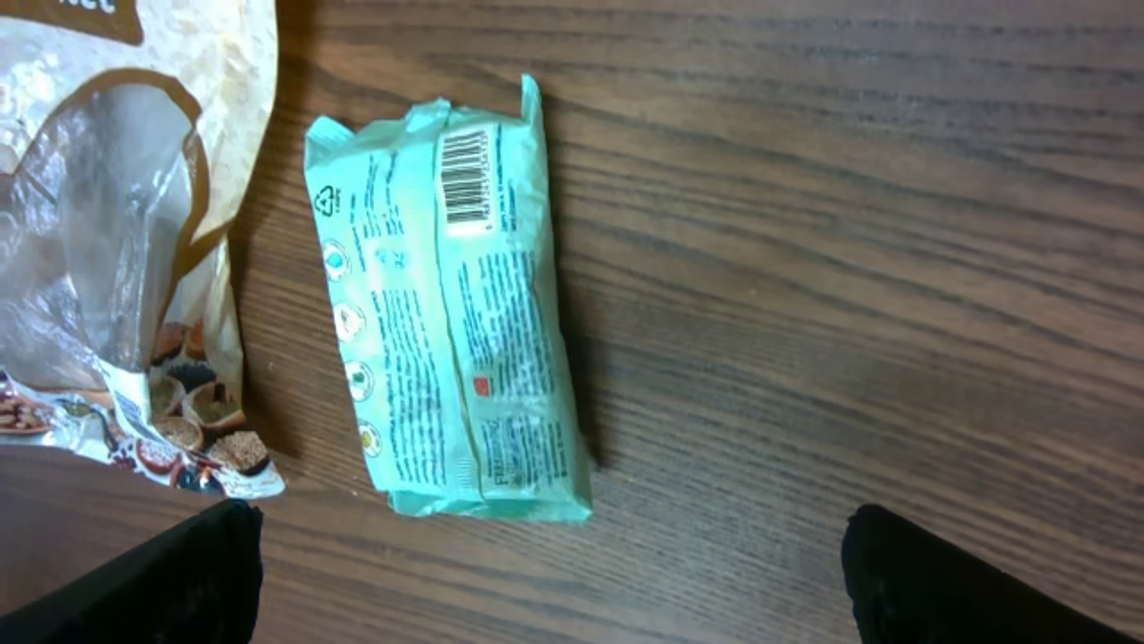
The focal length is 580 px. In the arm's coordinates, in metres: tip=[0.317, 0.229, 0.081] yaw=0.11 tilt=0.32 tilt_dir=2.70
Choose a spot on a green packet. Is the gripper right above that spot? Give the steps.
Green packet: pixel (426, 186)
Spot straight below the gripper: (646, 362)
Error right in the picture ≈ -0.059 m
Error up in the picture ≈ 0.052 m
Picture right, in the arm's axes = (cos(yaw), sin(yaw)) = (cos(0.11), sin(0.11)) = (0.994, 0.110)
Picture up, in the arm's axes = (-sin(yaw), cos(yaw)) = (-0.110, 0.994)
Move = error right * picture right + error up * picture up = -0.059 * (0.994, 0.110) + 0.052 * (-0.110, 0.994) = (-0.064, 0.045) m
Goal = tip + move = (0.317, 0.229) + (-0.064, 0.045) = (0.253, 0.274) m
Length of the move = sqrt((-0.064)^2 + 0.045^2) = 0.078 m
Lined up (within 0.02 m)? 0.078 >= 0.02, so no
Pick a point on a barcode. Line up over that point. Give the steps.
Barcode: pixel (467, 145)
Spot straight below the gripper: (646, 362)
Error right in the picture ≈ -0.047 m
Error up in the picture ≈ 0.063 m
Picture right, in the arm's axes = (cos(yaw), sin(yaw)) = (cos(0.11), sin(0.11)) = (0.994, 0.110)
Picture up, in the arm's axes = (-sin(yaw), cos(yaw)) = (-0.110, 0.994)
Move = error right * picture right + error up * picture up = -0.047 * (0.994, 0.110) + 0.063 * (-0.110, 0.994) = (-0.054, 0.057) m
Goal = tip + move = (0.317, 0.229) + (-0.054, 0.057) = (0.263, 0.286) m
Length of the move = sqrt((-0.054)^2 + 0.057^2) = 0.079 m
Lined up before the move (within 0.02 m)? 0.079 >= 0.02, so no
